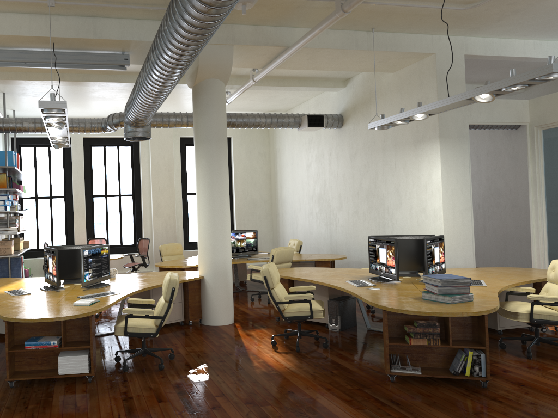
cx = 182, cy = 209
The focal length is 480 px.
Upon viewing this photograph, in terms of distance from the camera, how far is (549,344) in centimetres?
567

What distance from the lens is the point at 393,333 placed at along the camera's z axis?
4.82 m

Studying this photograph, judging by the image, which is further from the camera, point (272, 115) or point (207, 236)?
point (272, 115)

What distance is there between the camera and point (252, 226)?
14.4 m

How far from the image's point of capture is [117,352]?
5.57m

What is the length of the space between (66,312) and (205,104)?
3.87 meters

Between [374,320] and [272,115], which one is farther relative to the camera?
[272,115]

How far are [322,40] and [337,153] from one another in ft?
12.8

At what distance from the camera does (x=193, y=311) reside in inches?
287

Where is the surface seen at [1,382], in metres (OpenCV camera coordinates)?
(-1.88, 1.80, 5.02)

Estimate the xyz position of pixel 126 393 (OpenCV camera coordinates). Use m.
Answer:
(-0.53, 1.75, 4.57)

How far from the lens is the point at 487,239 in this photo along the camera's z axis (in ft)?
41.3

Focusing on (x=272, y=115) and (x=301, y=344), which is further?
(x=272, y=115)

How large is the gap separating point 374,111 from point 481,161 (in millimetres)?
5278

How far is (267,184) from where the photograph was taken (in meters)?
14.5

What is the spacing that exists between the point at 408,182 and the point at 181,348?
5.18 meters

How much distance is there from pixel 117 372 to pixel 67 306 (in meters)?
0.89

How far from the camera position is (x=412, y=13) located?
692 cm

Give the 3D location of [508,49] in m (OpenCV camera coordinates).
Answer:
(5.45, -2.67, 8.09)

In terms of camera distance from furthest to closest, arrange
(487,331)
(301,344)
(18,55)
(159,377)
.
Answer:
(18,55) → (301,344) → (159,377) → (487,331)

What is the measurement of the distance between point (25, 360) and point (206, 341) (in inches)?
92.2

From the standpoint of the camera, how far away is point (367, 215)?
9.76 m

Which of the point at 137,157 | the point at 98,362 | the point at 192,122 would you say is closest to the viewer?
the point at 98,362
